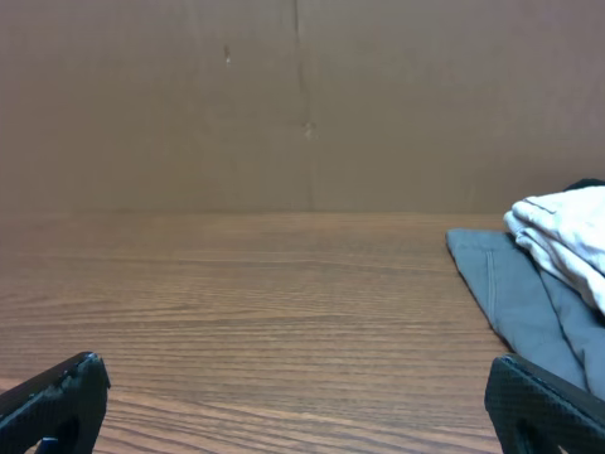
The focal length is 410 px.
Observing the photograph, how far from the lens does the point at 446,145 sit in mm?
571

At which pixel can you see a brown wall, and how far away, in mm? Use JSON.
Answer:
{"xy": [276, 102], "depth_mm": 581}

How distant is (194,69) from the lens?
0.576 metres

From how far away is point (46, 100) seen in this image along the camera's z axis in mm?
636

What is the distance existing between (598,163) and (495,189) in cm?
13.0

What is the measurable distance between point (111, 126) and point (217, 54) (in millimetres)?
216

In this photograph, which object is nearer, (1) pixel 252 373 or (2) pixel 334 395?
(2) pixel 334 395

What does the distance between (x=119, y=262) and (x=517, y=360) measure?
54.6 cm

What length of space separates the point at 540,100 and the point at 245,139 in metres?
0.403

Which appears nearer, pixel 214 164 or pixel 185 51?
pixel 185 51

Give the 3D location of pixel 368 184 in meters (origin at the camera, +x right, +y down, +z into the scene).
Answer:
(0.099, -0.063, 0.617)

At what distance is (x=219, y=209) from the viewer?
0.680 meters

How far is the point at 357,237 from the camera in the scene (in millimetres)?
564

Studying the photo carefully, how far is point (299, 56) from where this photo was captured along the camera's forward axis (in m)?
0.547

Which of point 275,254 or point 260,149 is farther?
point 260,149

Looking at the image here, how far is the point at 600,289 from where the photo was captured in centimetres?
32.2

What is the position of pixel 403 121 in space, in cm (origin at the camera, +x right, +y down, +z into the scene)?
(14.0, -14.5, 56.5)

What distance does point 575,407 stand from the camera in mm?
68
